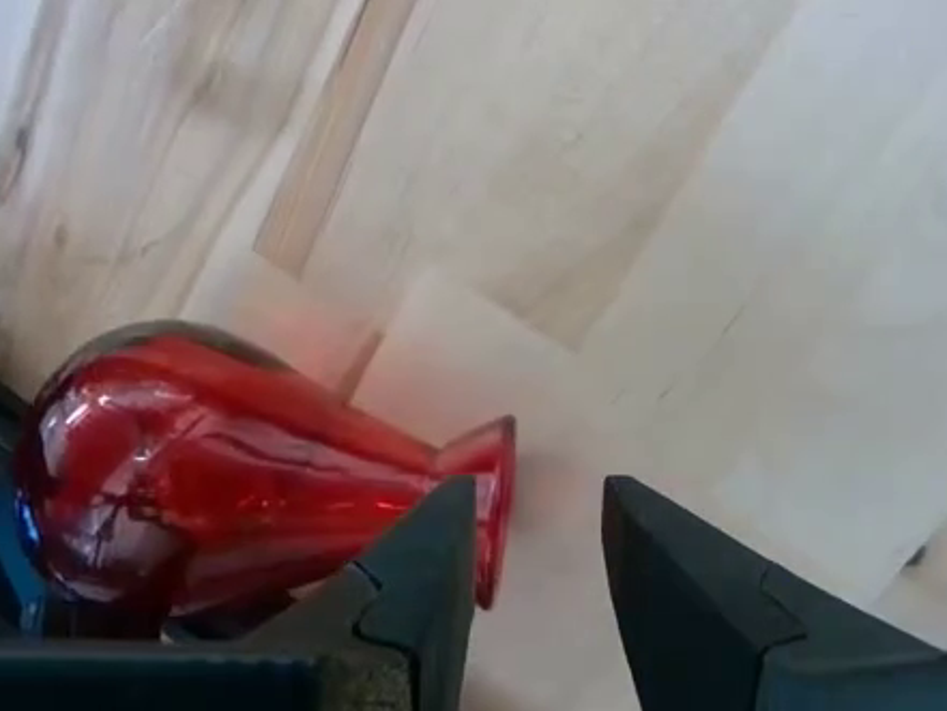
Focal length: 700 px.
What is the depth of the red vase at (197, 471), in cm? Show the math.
Real span ≈ 10.5 cm
Edge pixels: (21, 447), (508, 514)
Span in pixels = √((508 - 21)² + (514 - 447)²) = 492 px
Depth = focal length × real span / span in pixels = 700 × 10.5 / 492 = 14.9 cm
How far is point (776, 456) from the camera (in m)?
0.16
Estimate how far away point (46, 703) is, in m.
0.04
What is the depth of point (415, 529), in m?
0.08
